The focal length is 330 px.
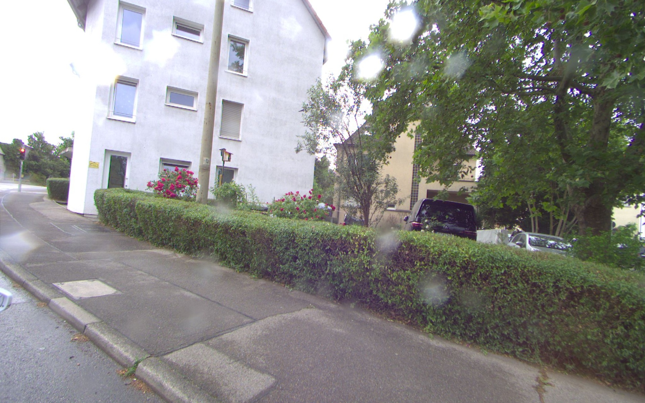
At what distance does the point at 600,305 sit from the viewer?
124 inches

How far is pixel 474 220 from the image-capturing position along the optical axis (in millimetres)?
9363

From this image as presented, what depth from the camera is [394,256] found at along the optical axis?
4.26 meters

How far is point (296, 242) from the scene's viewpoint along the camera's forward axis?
5.20m

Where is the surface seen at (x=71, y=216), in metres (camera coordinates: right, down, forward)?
(-9.17, 0.19, 12.02)

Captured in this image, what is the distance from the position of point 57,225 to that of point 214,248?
5.96 meters

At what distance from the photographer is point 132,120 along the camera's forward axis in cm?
1286

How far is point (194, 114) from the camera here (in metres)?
13.5

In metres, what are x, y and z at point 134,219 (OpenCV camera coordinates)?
(-4.82, 0.22, 8.43)

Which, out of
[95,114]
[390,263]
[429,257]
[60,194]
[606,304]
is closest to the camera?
[606,304]

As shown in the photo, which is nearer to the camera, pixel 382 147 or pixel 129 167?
pixel 382 147

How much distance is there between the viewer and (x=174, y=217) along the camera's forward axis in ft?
23.3

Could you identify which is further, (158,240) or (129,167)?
(129,167)

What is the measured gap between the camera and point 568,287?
3.12 m

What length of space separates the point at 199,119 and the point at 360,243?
11414mm

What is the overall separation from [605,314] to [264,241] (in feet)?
14.2

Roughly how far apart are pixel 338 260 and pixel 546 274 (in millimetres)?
2442

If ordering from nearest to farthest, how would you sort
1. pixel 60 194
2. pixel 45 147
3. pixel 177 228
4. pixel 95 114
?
1. pixel 177 228
2. pixel 95 114
3. pixel 60 194
4. pixel 45 147

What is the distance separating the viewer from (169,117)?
13112 mm

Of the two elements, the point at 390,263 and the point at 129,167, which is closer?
the point at 390,263

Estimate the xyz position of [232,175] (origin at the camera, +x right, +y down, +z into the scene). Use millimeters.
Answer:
(-3961, -1470, 14420)

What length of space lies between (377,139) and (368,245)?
11.7ft

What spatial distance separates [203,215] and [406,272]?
14.0ft
